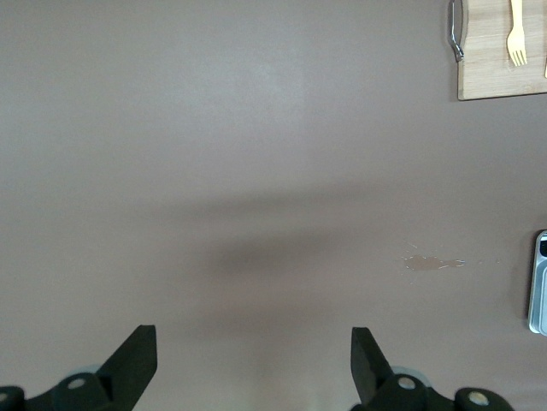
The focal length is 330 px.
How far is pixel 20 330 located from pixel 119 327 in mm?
176

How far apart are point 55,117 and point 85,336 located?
1.277 ft

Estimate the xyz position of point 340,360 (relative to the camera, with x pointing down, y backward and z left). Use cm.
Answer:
(29.3, -63.9, -12.5)

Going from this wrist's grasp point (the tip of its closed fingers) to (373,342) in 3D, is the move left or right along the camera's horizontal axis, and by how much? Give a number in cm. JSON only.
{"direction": "right", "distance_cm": 5.2}

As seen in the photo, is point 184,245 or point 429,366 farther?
point 429,366

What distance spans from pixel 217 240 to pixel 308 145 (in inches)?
8.77

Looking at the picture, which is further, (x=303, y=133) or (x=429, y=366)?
(x=429, y=366)

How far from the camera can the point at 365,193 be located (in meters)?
0.57

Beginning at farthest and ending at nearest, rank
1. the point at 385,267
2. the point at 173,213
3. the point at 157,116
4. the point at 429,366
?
1. the point at 429,366
2. the point at 385,267
3. the point at 173,213
4. the point at 157,116

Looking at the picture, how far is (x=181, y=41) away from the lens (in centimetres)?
50.1

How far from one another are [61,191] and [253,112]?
34.3 centimetres

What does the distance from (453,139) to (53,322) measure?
77.3 centimetres

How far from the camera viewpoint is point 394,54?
0.52 m

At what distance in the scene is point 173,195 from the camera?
55.3 cm

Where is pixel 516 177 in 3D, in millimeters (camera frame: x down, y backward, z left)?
(-55, -571, -418)

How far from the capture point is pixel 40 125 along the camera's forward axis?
1.703 ft

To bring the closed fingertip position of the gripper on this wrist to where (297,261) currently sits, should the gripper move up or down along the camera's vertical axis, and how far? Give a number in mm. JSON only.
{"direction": "down", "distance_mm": 30}

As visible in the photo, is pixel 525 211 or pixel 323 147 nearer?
pixel 323 147

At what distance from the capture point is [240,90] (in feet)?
1.71

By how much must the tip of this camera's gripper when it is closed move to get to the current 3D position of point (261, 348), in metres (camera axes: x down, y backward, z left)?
(0.200, -0.460, 0.018)

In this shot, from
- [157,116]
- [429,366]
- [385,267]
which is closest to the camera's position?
[157,116]

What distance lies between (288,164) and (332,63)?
0.17 metres

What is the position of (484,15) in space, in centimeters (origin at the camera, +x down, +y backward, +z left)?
(-29.7, -50.5, -32.0)

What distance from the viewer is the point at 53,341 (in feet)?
1.98

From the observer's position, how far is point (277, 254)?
1.917 ft

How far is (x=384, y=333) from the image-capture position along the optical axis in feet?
2.06

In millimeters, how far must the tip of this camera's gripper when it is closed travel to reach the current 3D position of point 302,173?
412
